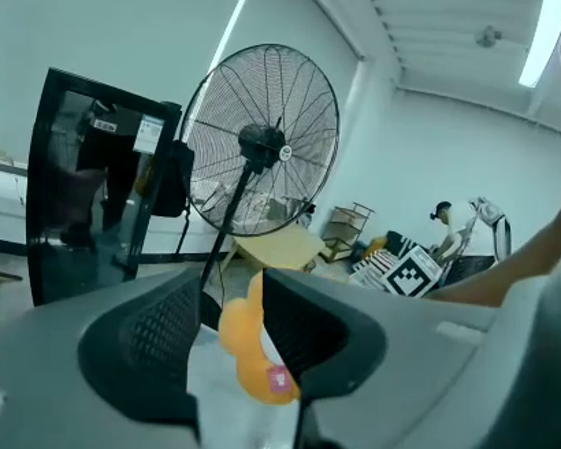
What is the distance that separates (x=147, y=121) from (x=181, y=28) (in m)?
0.908

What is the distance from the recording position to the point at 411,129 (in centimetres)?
259.4

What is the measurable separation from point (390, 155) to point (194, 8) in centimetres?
296.2

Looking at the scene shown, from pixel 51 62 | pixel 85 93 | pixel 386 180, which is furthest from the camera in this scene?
pixel 386 180

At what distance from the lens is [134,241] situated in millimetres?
589

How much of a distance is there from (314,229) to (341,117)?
138.8 cm

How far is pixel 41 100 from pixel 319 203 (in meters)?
2.454

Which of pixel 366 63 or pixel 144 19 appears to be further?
pixel 366 63

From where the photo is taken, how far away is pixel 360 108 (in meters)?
2.135

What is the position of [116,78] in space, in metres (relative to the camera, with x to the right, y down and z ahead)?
(-0.835, -0.733, 0.665)

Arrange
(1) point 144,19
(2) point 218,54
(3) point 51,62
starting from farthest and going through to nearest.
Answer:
(2) point 218,54
(1) point 144,19
(3) point 51,62

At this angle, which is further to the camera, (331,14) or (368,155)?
(368,155)

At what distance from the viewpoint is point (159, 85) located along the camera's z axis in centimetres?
84.5

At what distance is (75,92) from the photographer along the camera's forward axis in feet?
0.839

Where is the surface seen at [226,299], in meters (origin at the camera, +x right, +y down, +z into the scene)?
(-0.345, 0.518, 1.385)

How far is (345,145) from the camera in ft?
7.493

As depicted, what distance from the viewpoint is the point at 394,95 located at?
263.5 cm

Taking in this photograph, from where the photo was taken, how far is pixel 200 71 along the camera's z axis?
964 mm

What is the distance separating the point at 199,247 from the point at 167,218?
0.379m

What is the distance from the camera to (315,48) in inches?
58.18

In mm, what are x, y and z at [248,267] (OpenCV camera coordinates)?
(-273, 387, 1851)

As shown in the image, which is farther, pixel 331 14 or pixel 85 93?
pixel 331 14

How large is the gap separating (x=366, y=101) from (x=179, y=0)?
2.191 meters
